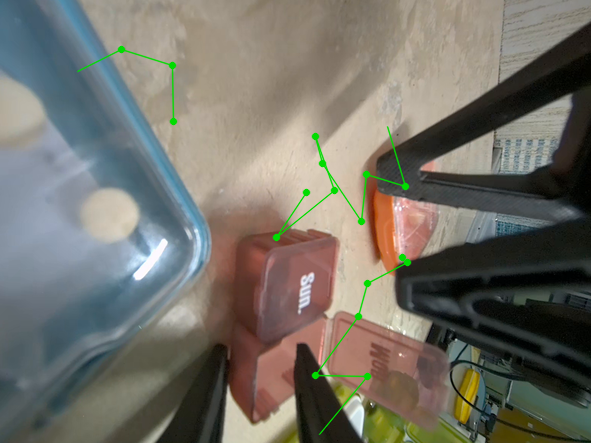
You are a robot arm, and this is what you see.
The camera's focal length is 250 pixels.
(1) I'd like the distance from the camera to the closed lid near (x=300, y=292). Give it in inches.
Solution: 3.6 inches.
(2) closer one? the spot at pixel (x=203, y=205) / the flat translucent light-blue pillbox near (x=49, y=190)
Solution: Going with the flat translucent light-blue pillbox near (x=49, y=190).
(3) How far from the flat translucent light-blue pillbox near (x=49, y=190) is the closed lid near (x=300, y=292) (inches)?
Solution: ~3.0 inches
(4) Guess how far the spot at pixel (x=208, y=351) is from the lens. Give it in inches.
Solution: 3.5 inches or so.
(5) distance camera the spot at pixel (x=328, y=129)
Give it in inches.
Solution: I'd estimate 4.7 inches.
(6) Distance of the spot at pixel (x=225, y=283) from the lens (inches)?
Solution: Depth: 3.5 inches.
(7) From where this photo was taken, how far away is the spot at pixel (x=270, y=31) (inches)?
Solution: Close to 3.4 inches.
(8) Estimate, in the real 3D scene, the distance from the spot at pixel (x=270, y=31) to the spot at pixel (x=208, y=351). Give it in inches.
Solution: Around 4.2 inches, point to point.
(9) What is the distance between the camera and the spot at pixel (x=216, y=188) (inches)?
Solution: Depth: 3.1 inches.
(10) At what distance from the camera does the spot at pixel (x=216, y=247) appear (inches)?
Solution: Roughly 3.3 inches.
